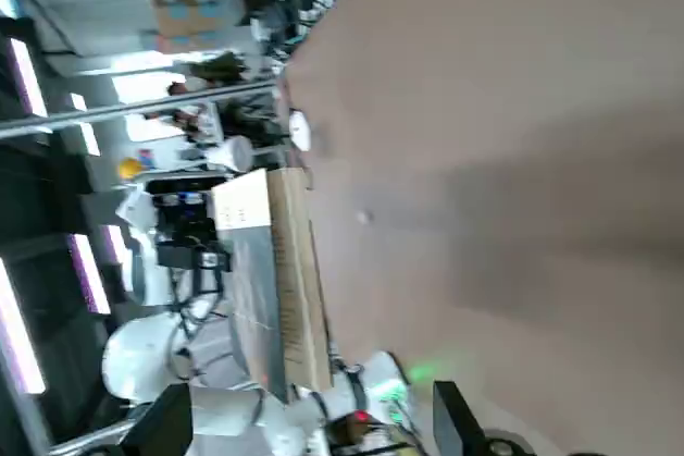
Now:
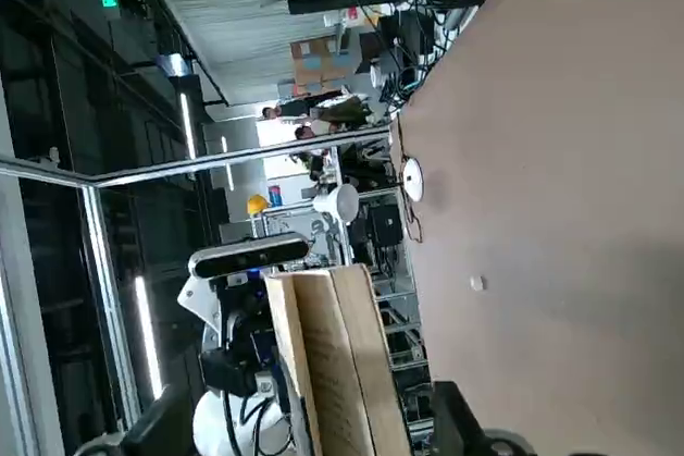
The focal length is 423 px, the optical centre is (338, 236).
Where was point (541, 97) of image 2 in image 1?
[409, 52]
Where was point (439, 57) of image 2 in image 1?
[323, 12]
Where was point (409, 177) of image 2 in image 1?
[297, 129]
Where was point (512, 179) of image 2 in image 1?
[389, 122]
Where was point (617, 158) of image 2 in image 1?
[464, 99]
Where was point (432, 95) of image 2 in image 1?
[315, 50]
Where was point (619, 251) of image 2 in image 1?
[468, 171]
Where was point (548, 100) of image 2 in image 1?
[415, 55]
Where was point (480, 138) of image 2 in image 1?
[361, 89]
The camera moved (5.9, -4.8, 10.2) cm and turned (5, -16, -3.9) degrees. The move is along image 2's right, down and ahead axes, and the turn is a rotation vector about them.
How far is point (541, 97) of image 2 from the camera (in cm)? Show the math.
In image 1: (409, 52)
Lens distortion: small
Without the rotation = (409, 52) rotated by (-5, 16, 3.9) degrees = (547, 89)
Parallax in y = 89 - 97 = -8 px, too small to triangulate
Depth by eye ≈ 61.4 cm
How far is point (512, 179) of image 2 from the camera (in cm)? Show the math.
In image 1: (389, 122)
Lens distortion: small
Without the rotation = (389, 122) rotated by (-5, 16, 3.9) degrees = (521, 162)
Parallax in y = 162 - 179 = -17 px
Pixels from centre = 162 - 236 = -74 px
Depth = (focal length · move down - pixels from centre · move ahead) / parallax = (423 · (-4.8) - (-74) · 10.2) / (-17) = (-2030.4 - (-754.8)) / (-17) = -1275.6 / (-17) = 75.0 cm
